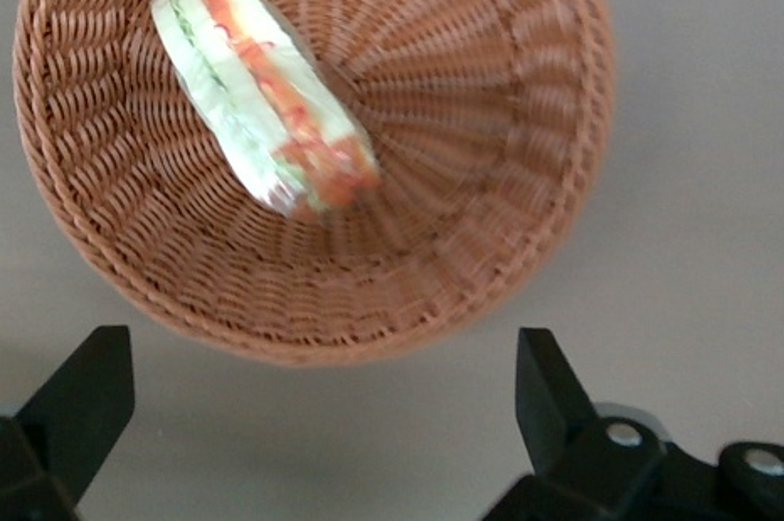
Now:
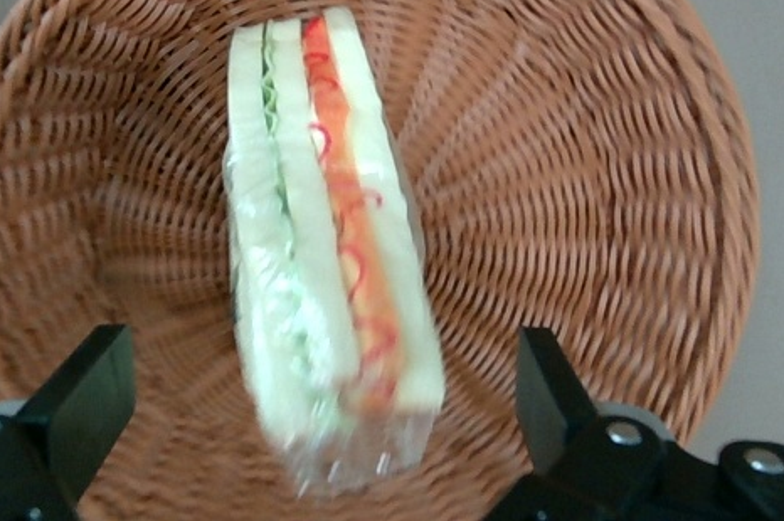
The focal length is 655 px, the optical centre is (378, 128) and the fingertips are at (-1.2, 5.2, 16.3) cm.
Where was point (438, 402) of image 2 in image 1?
[350, 133]
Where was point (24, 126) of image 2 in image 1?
[68, 139]
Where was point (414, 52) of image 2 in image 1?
out of view
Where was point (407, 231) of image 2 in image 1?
[293, 51]
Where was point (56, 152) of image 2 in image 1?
[100, 146]
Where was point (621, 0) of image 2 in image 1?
out of view
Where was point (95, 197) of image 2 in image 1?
[146, 164]
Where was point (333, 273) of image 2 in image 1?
[258, 98]
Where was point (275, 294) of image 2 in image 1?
[229, 127]
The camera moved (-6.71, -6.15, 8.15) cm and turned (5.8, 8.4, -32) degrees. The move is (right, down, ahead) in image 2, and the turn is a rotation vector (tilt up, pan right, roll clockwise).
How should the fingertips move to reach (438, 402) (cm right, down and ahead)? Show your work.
In image 1: (350, 133)
Lens distortion: small
Without the rotation = (350, 133) rotated by (-5.8, -8.4, 32) degrees = (240, 154)
Shift in y = 154 − 402 = -248 px
Pixels from centre = 154 − 128 = 26 px
Depth = (focal length × move down − pixels from centre × move ahead) / shift = (655 × (-6.15) − 26 × 8.15) / (-248) = (-4028.25 − 211.9) / (-248) = -4240.15 / (-248) = 17.1 cm
Right of the camera = (x − centre x) × depth / focal length = (438 − 378) × 17.1 / 655 = 1.6 cm
Down from the camera = (y − centre y) × depth / focal length = (402 − 128) × 17.1 / 655 = 7.2 cm
Offset = (right, down, depth) − fingertips = (1.6, 7.2, 17.1) − (-1.2, 5.2, 16.3) = (2.8, 2.0, 0.8) cm
Between the fingers? no
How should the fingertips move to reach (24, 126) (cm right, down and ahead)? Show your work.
In image 1: (68, 139)
Lens distortion: small
Without the rotation = (68, 139) rotated by (-5.8, -8.4, 32) degrees = (-24, -1)
Shift in y = -1 − 126 = -127 px
Pixels from centre = -1 − 128 = -129 px
Depth = (focal length × move down − pixels from centre × move ahead) / shift = (655 × (-6.15) − (-129) × 8.15) / (-127) = (-4028.25 − (-1051.35)) / (-127) = -2976.9 / (-127) = 23.4 cm
Right of the camera = (x − centre x) × depth / focal length = (24 − 378) × 23.4 / 655 = -12.6 cm
Down from the camera = (y − centre y) × depth / focal length = (126 − 128) × 23.4 / 655 = -0.1 cm
Offset = (right, down, depth) − fingertips = (-12.6, -0.1, 23.4) − (-1.2, 5.2, 16.3) = (-11.4, -5.3, 7.1) cm
Between the fingers? no
